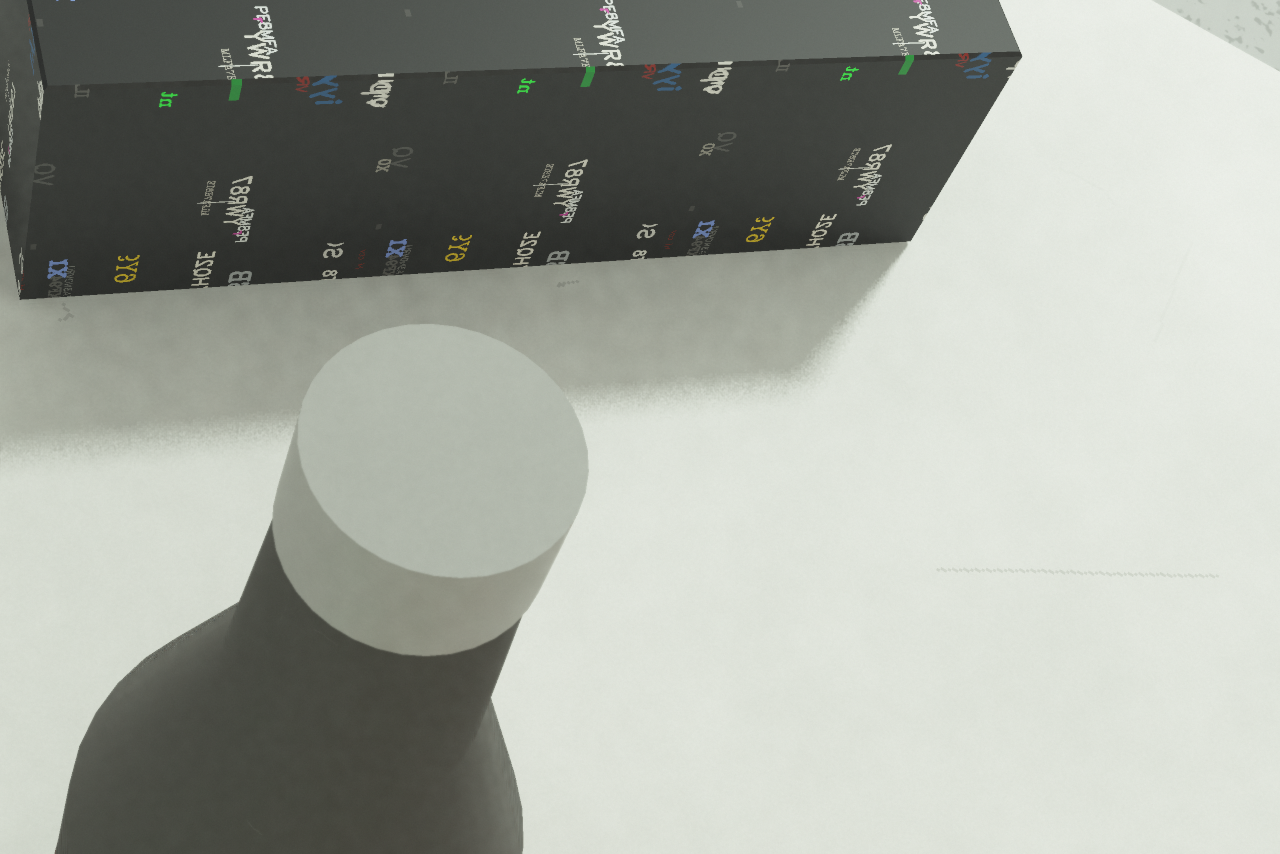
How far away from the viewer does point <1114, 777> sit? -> 0.53m or so.
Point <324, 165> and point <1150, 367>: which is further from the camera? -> Point <1150, 367> is further.
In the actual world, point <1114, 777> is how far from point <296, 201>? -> It comes to 0.21m.
